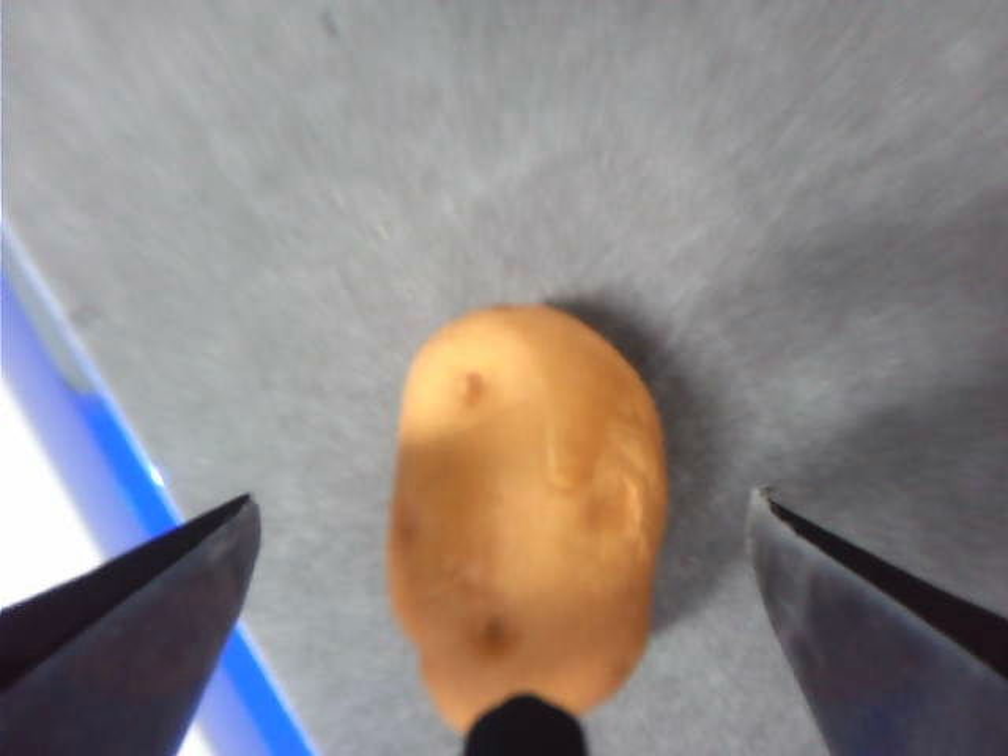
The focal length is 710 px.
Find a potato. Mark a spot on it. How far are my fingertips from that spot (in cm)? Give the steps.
Where the fingertips would meet: at (516, 512), depth ≈ 13.4 cm
Potato: at (529, 503), depth ≈ 14.1 cm
Forward = object depth - fingertip depth = 14.1 - 13.4 = 0.7 cm
Right of the fingertips ≈ 0.3 cm
Down from the fingertips ≈ -0.1 cm
Straight-line distance = sqrt(forward^2 + right^2 + down^2) = sqrt(0.7^2 + 0.3^2 + (-0.1)^2) = 0.8 cm
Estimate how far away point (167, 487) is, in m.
0.209
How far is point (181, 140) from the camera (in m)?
0.202
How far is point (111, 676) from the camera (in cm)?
8.6
